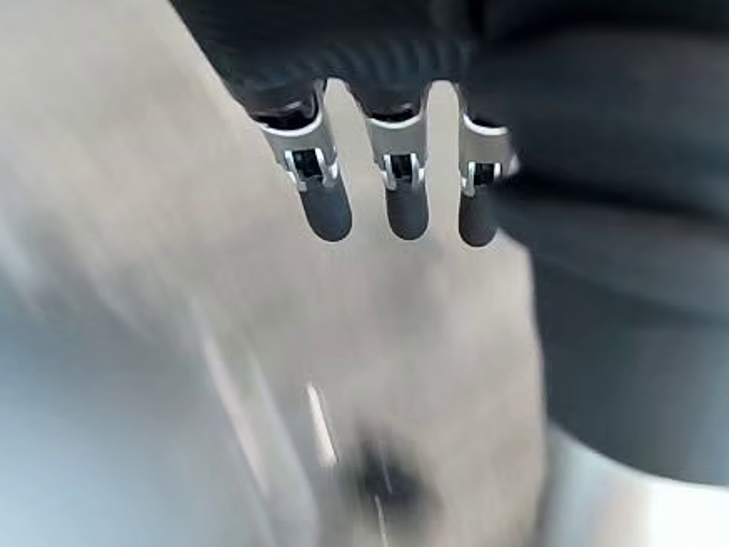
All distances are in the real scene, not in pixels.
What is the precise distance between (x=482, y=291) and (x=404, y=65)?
515 mm

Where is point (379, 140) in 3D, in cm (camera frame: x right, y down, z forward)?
(0.5, -4.1, 15.8)

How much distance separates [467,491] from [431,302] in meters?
0.209

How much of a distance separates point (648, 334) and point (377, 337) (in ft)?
1.611

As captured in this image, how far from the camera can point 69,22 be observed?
629 millimetres

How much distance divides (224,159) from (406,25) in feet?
1.826

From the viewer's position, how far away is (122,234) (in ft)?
1.877

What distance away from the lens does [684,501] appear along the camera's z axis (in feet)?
0.271

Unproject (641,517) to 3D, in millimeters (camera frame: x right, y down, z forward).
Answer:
(52, 46, 87)

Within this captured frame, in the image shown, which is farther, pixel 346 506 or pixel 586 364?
pixel 346 506

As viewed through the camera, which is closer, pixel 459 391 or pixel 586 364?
pixel 586 364

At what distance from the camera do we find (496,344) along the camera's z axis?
0.560m

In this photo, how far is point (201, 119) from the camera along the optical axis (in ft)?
1.989

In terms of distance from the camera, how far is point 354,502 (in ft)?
1.702

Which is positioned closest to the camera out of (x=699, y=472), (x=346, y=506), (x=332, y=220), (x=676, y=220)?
(x=676, y=220)

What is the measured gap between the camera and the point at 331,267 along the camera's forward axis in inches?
22.45

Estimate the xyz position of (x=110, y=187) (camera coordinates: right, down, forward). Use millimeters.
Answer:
(-264, -90, 584)

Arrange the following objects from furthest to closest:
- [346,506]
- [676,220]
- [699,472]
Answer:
[346,506] → [699,472] → [676,220]

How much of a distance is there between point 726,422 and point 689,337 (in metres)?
0.019

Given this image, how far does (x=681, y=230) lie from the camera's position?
0.056 meters

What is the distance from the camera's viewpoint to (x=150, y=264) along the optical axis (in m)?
0.566

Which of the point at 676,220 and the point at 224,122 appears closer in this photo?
the point at 676,220
